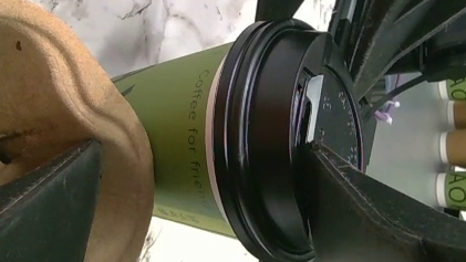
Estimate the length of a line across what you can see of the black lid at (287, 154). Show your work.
True span: about 8.3 cm
Endpoints: (277, 21), (295, 261)
Span in pixels = sqrt((295 - 277)^2 + (261 - 21)^2) = 241 px
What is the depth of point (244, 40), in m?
0.148
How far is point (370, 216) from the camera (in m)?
0.084
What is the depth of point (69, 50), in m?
0.131
